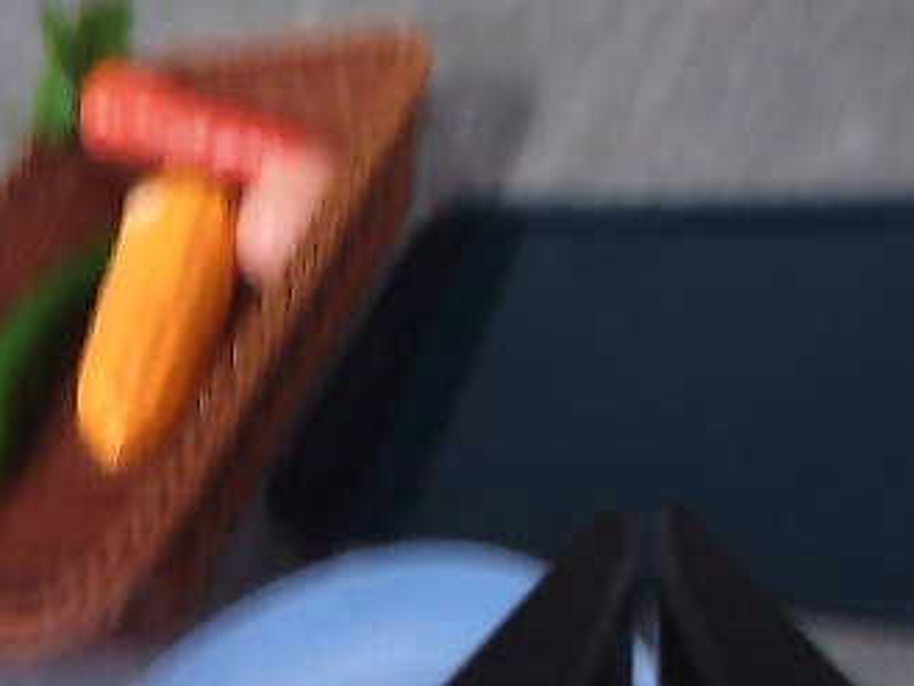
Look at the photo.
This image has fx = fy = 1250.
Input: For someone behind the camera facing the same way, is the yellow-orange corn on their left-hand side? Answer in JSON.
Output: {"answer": "yes"}
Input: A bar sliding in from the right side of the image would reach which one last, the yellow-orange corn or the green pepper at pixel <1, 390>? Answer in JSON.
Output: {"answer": "the green pepper"}
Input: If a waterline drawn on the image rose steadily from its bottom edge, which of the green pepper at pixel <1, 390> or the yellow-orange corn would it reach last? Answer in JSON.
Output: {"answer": "the yellow-orange corn"}
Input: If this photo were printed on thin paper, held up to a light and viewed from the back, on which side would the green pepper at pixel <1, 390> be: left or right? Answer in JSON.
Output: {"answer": "right"}
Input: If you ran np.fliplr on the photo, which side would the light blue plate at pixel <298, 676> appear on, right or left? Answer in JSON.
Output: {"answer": "right"}
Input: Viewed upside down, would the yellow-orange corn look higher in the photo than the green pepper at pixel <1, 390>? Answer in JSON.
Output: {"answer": "no"}
